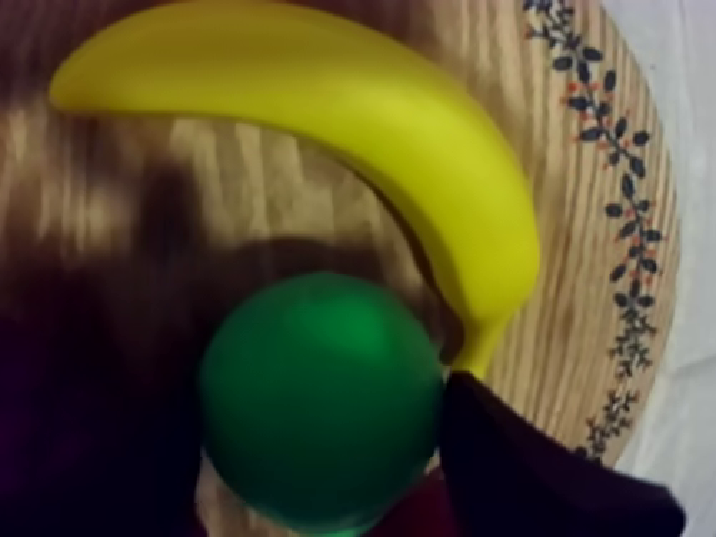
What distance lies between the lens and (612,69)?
0.167 meters

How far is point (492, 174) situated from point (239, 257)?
0.077 metres

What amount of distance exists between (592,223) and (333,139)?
0.107m

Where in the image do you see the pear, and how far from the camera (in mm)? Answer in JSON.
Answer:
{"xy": [320, 402], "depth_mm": 117}

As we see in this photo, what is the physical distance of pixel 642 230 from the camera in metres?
0.187

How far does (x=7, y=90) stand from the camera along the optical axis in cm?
12.8

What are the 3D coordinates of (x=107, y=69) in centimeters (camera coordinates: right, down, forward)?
(-5.7, -4.6, 11.2)

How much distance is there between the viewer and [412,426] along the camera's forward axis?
0.124 metres

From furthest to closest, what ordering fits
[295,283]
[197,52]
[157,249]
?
[157,249] → [295,283] → [197,52]

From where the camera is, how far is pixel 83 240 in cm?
14.9

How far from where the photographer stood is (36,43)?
12.6 cm

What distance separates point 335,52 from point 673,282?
0.162 meters

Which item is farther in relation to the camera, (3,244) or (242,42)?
(3,244)

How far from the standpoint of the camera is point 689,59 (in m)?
0.192

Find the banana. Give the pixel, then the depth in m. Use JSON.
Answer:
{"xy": [378, 127], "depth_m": 0.124}

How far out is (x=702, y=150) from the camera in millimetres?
204

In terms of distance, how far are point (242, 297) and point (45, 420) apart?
0.071 metres

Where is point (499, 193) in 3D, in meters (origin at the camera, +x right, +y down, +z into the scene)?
(0.036, -0.019, 0.137)

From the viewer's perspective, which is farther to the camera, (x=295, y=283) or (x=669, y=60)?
(x=669, y=60)
